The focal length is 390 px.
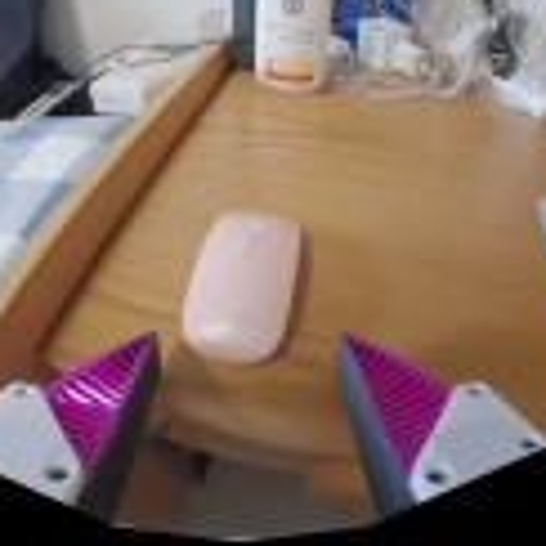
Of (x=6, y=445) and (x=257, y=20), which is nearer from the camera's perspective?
(x=6, y=445)

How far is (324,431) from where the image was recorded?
0.20 metres

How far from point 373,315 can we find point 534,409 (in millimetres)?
135

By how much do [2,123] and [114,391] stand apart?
572mm

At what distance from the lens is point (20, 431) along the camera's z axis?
7.9 cm

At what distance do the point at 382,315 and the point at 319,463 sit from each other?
3.95 inches

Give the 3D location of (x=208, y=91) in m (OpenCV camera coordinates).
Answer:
(-0.073, -0.204, 0.407)

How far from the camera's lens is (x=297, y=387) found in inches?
8.42

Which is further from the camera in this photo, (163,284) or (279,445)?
(163,284)

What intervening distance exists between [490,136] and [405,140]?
0.13 meters

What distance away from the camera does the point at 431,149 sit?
0.37 metres

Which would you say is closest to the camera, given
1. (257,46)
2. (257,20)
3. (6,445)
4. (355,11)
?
(6,445)

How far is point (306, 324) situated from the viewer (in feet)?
0.79

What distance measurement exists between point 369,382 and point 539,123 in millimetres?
527

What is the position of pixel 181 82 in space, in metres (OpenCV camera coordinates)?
(-0.091, -0.186, 0.348)

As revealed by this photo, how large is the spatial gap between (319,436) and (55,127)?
0.46 m

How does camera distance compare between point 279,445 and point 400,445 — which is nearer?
point 400,445

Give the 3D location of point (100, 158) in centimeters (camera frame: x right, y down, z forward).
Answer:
(-12.8, -8.1, 26.2)

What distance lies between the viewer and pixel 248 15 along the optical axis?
39.8 cm

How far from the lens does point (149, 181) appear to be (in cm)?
31.6

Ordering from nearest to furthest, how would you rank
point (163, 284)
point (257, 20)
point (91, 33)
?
point (163, 284) < point (257, 20) < point (91, 33)

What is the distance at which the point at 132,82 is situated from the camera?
513 mm

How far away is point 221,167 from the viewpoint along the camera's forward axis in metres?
0.33
